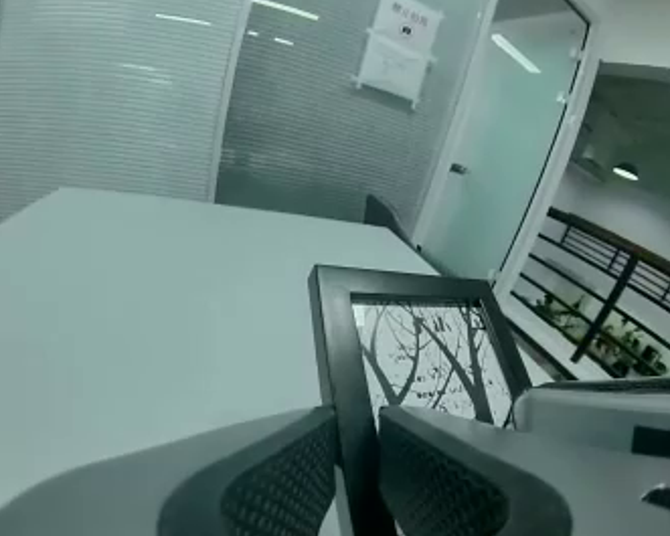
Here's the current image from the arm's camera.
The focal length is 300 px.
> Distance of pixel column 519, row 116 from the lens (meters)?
~1.954 m
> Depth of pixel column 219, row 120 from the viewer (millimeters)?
~1163 mm
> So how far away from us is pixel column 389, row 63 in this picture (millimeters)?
~1247 mm
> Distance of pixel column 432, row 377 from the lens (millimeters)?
~142 mm
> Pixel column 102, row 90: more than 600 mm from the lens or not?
Yes
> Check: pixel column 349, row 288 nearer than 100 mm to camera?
No
